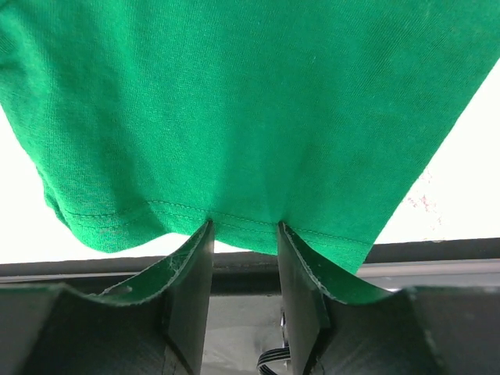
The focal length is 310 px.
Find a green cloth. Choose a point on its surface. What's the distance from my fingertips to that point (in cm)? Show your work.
Where the fingertips would meet: at (244, 230), depth ≈ 14.9 cm
Green cloth: at (162, 116), depth ≈ 11.7 cm
Forward = object depth − fingertip depth = 11.7 − 14.9 = -3.2 cm
Right of the fingertips ≈ -3.1 cm
Down from the fingertips ≈ -4.8 cm
Distance = √(forward² + right² + down²) = √((-3.2)² + (-3.1)² + (-4.8)²) = 6.5 cm
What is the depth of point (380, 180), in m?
0.128
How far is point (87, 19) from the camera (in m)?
0.097
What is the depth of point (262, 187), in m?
0.133
